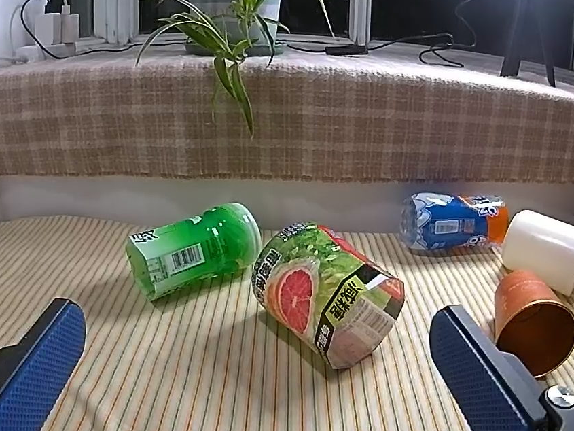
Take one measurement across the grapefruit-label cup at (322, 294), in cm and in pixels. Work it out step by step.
Physical size ≈ 7.6 cm
Edges: (291, 331), (359, 252)
Size in the image = √((359 - 291)² + (331 - 252)²) = 104 px
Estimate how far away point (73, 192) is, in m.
0.507
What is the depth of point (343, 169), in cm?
49.1
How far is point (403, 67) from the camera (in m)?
0.480
